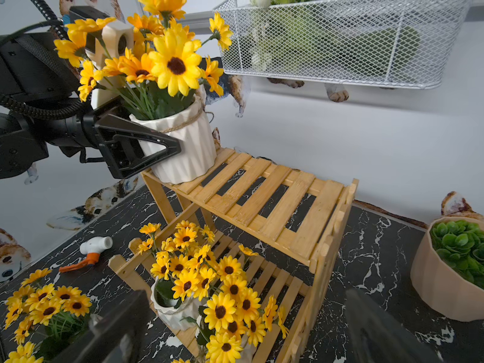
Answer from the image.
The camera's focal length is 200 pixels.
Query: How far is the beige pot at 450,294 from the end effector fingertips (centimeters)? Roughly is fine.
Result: About 40 centimetres from the beige pot at 450,294.
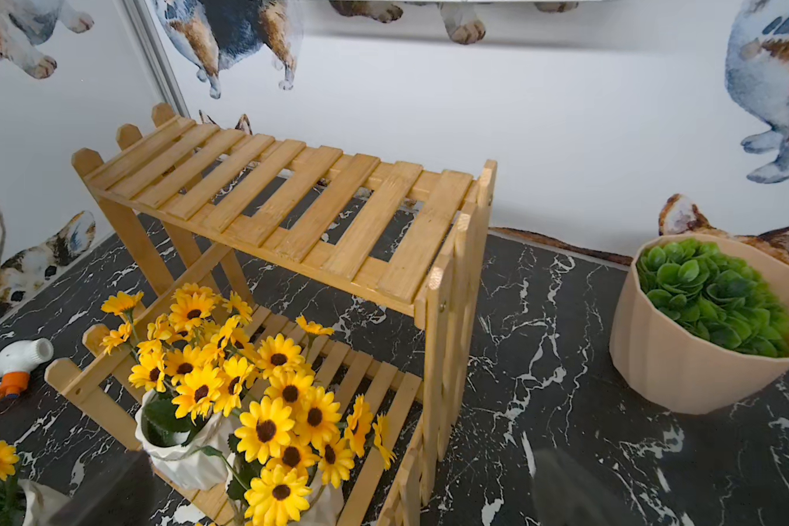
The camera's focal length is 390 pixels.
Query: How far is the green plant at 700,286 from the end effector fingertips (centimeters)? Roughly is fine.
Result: About 41 centimetres from the green plant at 700,286.
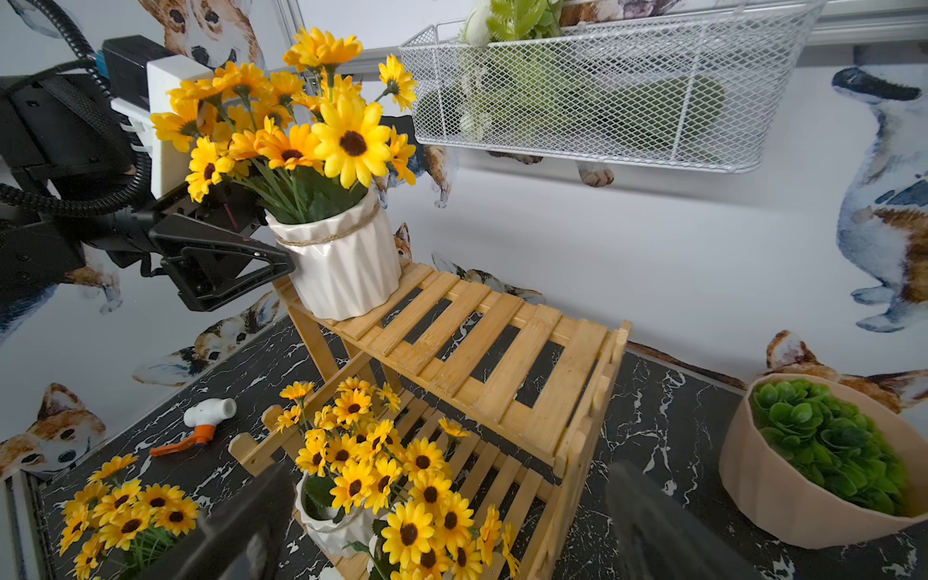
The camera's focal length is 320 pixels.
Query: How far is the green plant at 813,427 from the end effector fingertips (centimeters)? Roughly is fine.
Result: About 41 centimetres from the green plant at 813,427.
